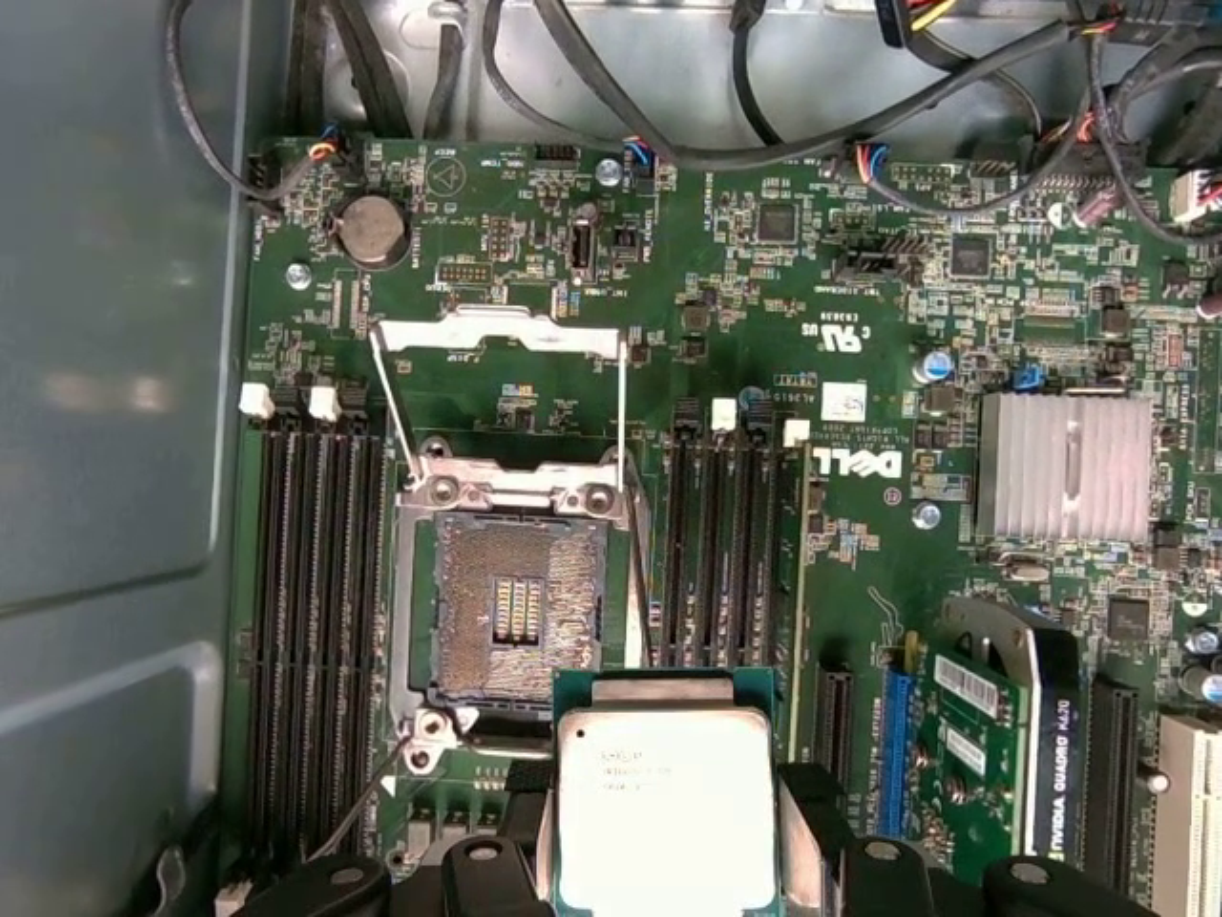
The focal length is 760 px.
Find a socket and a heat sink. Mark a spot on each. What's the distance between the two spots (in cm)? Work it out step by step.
Socket: at (512, 602), depth ≈ 22.8 cm
Heat sink: at (1066, 469), depth ≈ 21.2 cm
Gap in the image plane ≈ 16.4 cm
Depth gap = 22.8 - 21.2 = 1.6 cm
Distance = sqrt(gap in the image plane^2 + depth gap^2) = sqrt(16.4^2 + 1.6^2) = 16.5 cm
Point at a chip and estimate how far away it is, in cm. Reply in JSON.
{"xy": [665, 812], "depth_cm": 13.2}
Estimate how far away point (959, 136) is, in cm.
24.0
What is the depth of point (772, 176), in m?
0.228
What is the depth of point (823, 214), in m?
0.227
